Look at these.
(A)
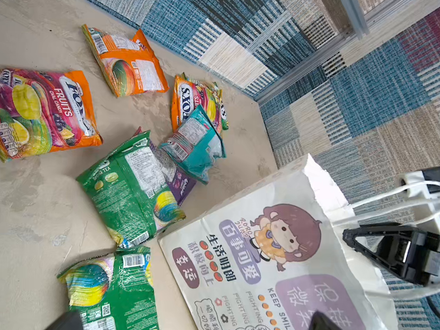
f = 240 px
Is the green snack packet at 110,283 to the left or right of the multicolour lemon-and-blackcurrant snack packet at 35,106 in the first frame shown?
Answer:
right
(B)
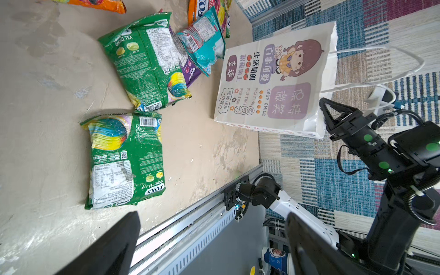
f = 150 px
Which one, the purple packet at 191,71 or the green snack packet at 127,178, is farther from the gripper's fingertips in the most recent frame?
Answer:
purple packet
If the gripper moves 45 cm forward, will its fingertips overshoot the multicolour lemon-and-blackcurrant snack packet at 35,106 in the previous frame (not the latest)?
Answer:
Yes.
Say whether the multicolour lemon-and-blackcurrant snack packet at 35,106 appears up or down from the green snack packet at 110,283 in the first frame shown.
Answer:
up
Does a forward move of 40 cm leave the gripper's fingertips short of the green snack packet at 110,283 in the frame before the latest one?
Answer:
No.
